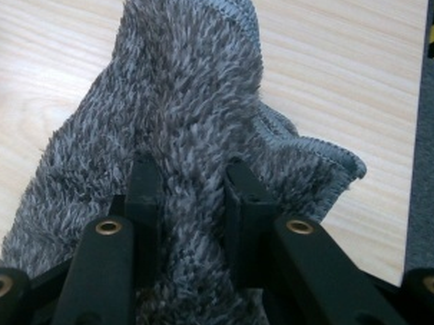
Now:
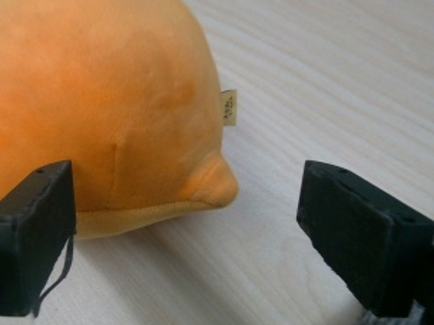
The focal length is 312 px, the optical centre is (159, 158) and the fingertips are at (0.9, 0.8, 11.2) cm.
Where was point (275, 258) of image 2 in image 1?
[17, 119]
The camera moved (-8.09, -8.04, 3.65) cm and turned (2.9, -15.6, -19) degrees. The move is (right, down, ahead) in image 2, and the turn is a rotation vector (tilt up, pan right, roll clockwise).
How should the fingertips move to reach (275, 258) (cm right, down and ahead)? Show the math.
Match in image 1: (17, 119)
Lens distortion: small
Corrected for the turn = (17, 119) rotated by (-2.9, 15.6, 19) degrees = (125, 110)
Shift in x = 125 - 275 = -150 px
Pixels from centre = 125 - 159 = -34 px
Depth = (focal length * move right - pixels from centre * move ahead) / shift = (312 * (-8.09) - (-34) * 3.65) / (-150) = (-2524.08 - (-124.1)) / (-150) = -2399.98 / (-150) = 16.0 cm
Right of the camera = (x - centre x) * depth / focal length = (275 - 159) * 16.0 / 312 = 5.9 cm
Down from the camera = (y - centre y) * depth / focal length = (258 - 158) * 16.0 / 312 = 5.1 cm
Offset = (right, down, depth) - fingertips = (5.9, 5.1, 16.0) - (0.9, 0.8, 11.2) = (5.0, 4.3, 4.8) cm
Between the fingers? no
